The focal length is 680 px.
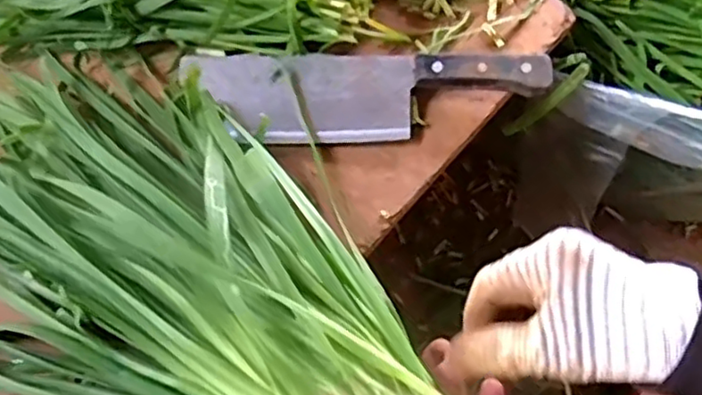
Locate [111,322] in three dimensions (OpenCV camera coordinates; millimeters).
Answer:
(-144, 75, 419)

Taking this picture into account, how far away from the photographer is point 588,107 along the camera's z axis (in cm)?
58.3

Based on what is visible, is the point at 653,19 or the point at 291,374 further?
the point at 653,19

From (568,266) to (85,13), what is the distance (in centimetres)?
41.6

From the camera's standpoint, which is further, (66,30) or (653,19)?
(653,19)

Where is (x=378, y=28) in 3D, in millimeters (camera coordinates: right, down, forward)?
(22, -131, 531)

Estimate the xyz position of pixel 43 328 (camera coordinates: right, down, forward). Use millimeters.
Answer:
(-183, 78, 418)

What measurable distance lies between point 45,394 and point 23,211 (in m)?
0.112

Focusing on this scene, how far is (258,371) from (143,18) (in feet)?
0.951

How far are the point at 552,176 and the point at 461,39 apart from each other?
0.178 m

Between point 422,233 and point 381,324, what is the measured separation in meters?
0.479

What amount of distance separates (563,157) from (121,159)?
0.387 metres

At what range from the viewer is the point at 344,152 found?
491mm

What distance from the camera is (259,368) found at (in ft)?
1.249

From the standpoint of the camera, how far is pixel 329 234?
41.0 cm

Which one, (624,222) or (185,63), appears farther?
(624,222)

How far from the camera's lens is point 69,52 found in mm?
534

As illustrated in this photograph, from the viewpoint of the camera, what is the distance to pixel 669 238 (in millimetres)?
858

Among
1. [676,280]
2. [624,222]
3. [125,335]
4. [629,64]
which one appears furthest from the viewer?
[624,222]

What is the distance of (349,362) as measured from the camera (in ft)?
1.223

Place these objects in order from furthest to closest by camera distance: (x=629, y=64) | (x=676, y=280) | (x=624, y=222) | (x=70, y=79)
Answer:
(x=624, y=222)
(x=629, y=64)
(x=70, y=79)
(x=676, y=280)

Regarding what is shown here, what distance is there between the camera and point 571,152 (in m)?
0.626

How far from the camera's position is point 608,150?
59.1cm
